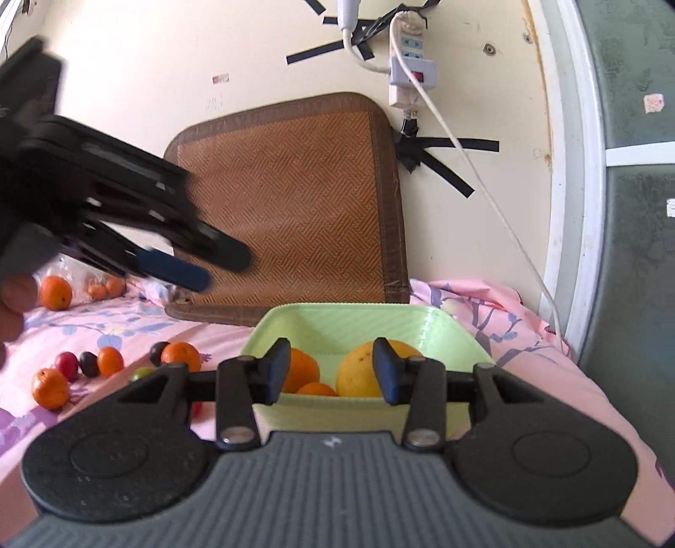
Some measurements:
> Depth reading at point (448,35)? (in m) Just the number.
0.382
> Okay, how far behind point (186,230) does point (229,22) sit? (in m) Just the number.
0.297
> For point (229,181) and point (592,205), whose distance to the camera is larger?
point (229,181)
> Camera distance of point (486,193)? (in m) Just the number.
0.319
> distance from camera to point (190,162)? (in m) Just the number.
0.469
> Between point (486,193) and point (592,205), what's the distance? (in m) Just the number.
0.179
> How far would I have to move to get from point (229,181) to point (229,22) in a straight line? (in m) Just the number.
0.314
